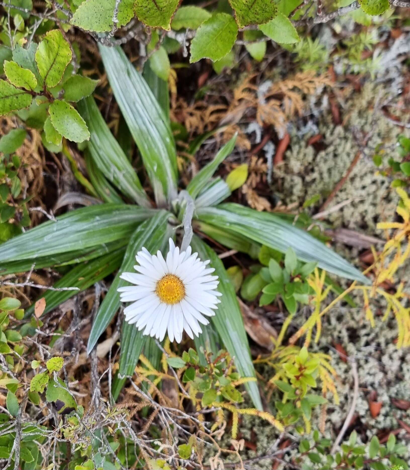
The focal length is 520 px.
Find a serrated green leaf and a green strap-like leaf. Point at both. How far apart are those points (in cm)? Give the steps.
Serrated green leaf: pixel (230, 321), depth ≈ 23.8 cm
Green strap-like leaf: pixel (279, 237), depth ≈ 24.1 cm
Gap across the image ≈ 4.4 cm
Depth gap = 24.1 − 23.8 = 0.3 cm
Total distance = √(gap across the image² + depth gap²) = √(4.4² + 0.3²) = 4.4 cm
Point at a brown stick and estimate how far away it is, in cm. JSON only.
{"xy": [342, 181], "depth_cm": 27.2}
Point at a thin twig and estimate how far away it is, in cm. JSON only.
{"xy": [352, 407], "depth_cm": 25.9}
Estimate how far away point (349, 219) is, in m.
0.272
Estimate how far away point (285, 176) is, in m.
0.278
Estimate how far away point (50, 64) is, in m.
0.193
